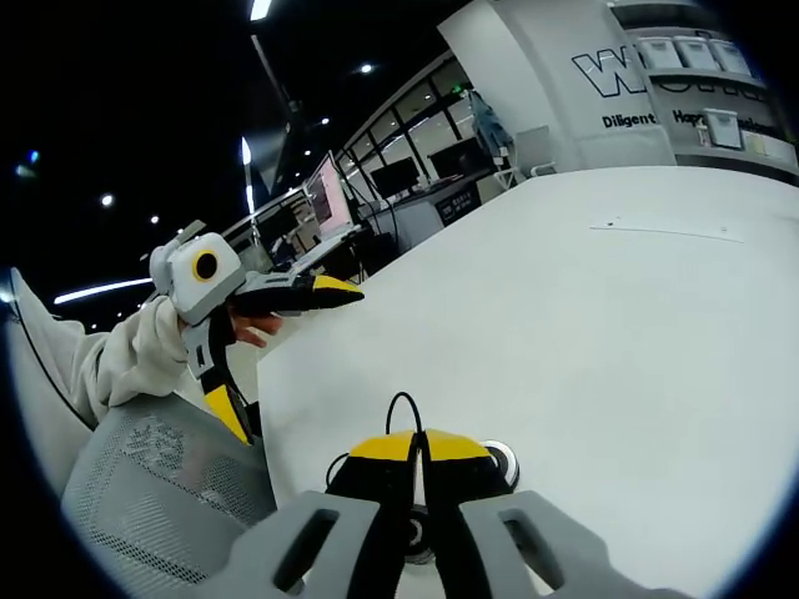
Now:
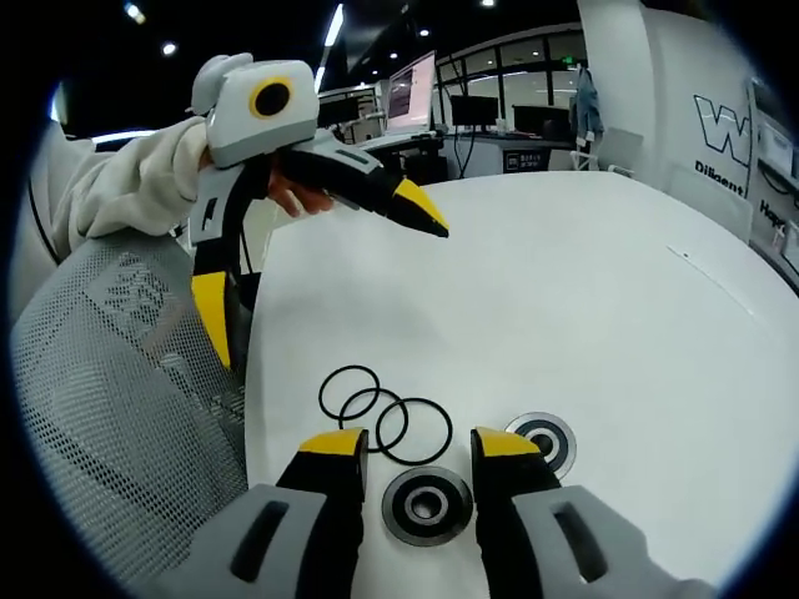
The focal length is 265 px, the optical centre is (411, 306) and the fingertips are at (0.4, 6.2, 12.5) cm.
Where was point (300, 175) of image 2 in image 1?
[251, 310]
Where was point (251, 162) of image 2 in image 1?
[213, 314]
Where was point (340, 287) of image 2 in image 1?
[322, 397]
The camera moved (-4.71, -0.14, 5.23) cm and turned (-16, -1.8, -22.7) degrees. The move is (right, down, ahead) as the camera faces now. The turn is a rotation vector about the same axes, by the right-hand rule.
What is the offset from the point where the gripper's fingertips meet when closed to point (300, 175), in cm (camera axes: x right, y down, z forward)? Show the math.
Match in image 1: (251, 310)
Lens distortion: too large to triangulate
Estimated depth: about 16.5 cm
Right of the camera: about -8.1 cm
Down from the camera: about -9.6 cm
Offset = (right, down, depth) - fingertips = (-8.1, -9.6, 16.5) - (0.4, 6.2, 12.5) = (-8.5, -15.8, 4.0) cm
Between the fingers? no
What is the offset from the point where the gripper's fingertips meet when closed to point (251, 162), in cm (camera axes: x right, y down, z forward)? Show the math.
Match in image 1: (213, 314)
Lens distortion: too large to triangulate
Estimated depth: about 13.6 cm
Right of the camera: about -10.8 cm
Down from the camera: about -9.8 cm
Offset = (right, down, depth) - fingertips = (-10.8, -9.8, 13.6) - (0.4, 6.2, 12.5) = (-11.2, -16.0, 1.1) cm
Between the fingers? no
